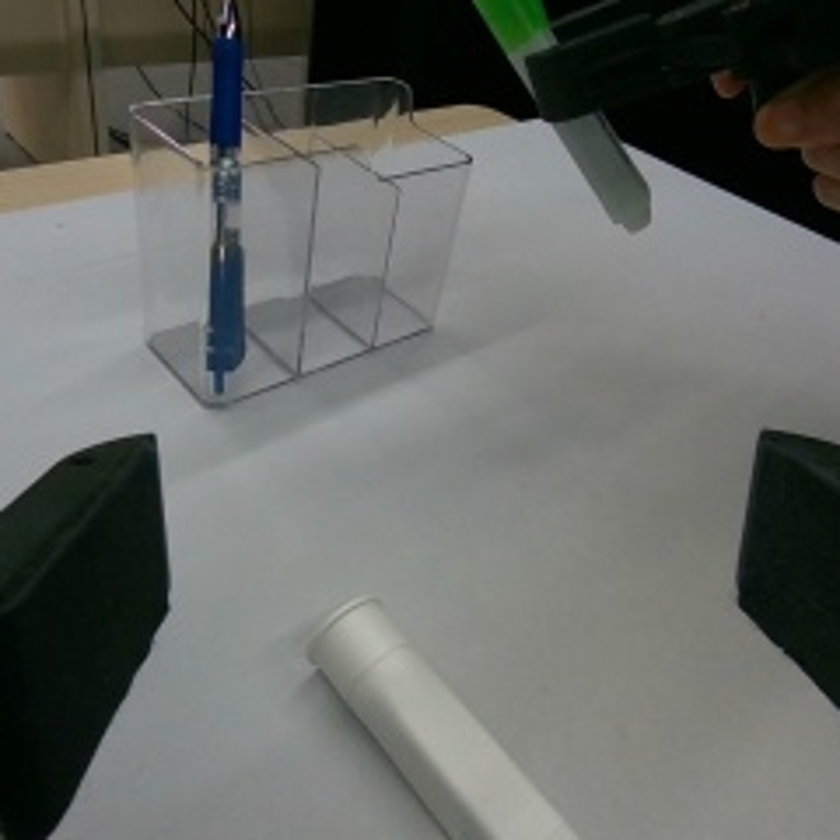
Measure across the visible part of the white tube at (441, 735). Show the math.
Actual span ≈ 2.3 cm
Opposite edges: (399, 771), (468, 712)
Span in the image = √((468 − 399)² + (771 − 712)²) = 91 px
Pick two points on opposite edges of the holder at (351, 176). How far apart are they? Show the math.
Actual span ≈ 13.3 cm
Opposite edges: (141, 257), (458, 226)
Span in the image = √((458 − 141)² + (257 − 226)²) = 319 px
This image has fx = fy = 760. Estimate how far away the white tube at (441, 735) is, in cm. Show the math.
Distance from the camera = focal length × actual span / span in the image = 760 × 2.3 / 91 = 19.2 cm
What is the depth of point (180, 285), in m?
0.284
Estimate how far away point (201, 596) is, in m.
0.235
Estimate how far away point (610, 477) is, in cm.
30.8
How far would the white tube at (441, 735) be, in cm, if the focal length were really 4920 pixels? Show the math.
Distance from the camera = focal length × actual span / span in the image = 4920 × 2.3 / 91 = 124.4 cm
